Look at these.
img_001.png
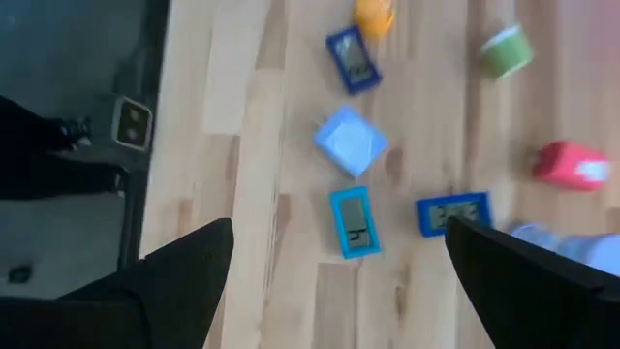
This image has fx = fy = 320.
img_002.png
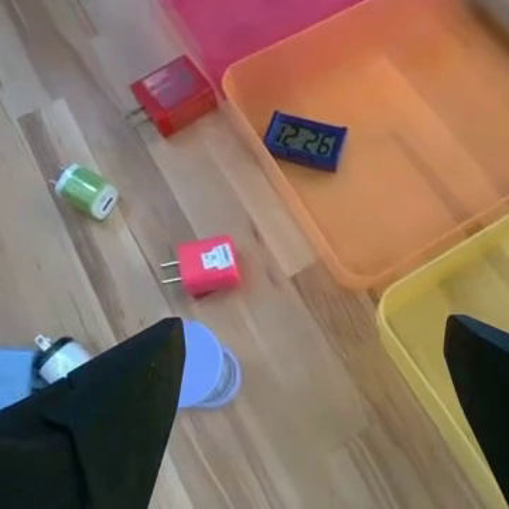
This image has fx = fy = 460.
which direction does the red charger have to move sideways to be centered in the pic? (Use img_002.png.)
right

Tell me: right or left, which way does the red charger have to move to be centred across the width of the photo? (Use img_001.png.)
left

